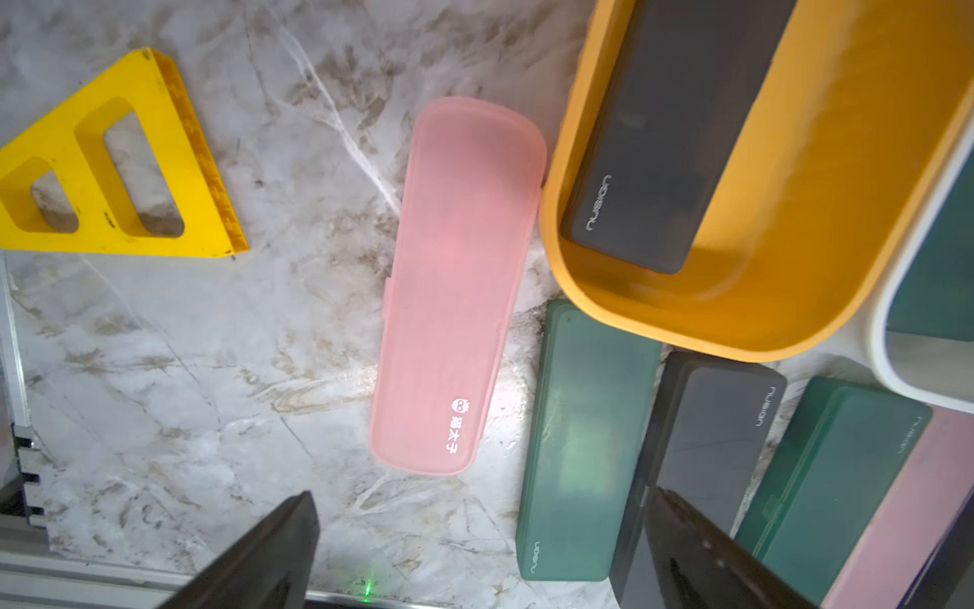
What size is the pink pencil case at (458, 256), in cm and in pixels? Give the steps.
Physical span: about 21.6 cm
Edges: (417, 473), (488, 103)
Span in the image = sqrt((488 - 417)^2 + (473 - 103)^2) = 377 px
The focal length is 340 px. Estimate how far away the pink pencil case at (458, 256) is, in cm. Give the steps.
Distance from the camera = focal length * physical span / span in the image = 340 * 21.6 / 377 = 19.5 cm
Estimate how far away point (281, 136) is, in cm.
19.2
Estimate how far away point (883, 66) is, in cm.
17.0
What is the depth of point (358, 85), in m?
0.19
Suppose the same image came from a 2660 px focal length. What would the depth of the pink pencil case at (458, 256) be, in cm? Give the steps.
Distance from the camera = focal length * physical span / span in the image = 2660 * 21.6 / 377 = 152.4 cm
